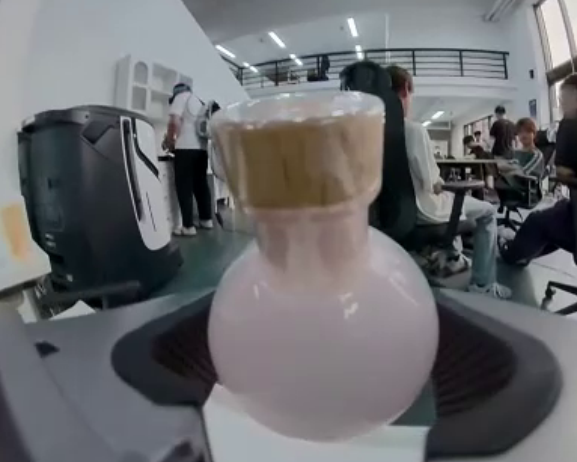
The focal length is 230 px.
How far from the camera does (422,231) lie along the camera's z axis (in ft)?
2.925

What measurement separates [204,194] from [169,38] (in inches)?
82.07

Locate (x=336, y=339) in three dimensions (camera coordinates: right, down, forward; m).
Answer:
(0.011, 0.027, 0.055)

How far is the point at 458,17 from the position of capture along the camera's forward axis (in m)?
2.964

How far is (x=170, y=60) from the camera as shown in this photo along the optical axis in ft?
7.344

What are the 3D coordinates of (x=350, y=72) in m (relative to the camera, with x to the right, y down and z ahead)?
(0.253, -0.670, 0.791)

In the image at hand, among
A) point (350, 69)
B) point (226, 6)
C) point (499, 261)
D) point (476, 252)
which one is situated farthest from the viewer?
point (226, 6)

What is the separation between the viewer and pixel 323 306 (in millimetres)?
56

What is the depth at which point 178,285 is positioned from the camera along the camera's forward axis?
140.8 cm

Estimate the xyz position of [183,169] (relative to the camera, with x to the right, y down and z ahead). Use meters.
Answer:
(-1.061, -0.573, 2.138)

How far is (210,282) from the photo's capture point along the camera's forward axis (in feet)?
4.783

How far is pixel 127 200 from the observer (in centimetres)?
109.7

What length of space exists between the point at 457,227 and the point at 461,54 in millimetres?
5913

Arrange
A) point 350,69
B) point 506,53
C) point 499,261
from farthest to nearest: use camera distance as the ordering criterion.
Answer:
point 506,53, point 499,261, point 350,69

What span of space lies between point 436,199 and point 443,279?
0.711 m

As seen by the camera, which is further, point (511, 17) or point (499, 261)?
point (511, 17)

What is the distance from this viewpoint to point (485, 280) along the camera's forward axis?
3.231 ft

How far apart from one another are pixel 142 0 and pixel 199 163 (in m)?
2.108

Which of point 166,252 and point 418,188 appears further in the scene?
point 166,252

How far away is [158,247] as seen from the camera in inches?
52.51

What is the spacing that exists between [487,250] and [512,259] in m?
0.522

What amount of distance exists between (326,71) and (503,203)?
539.4 cm
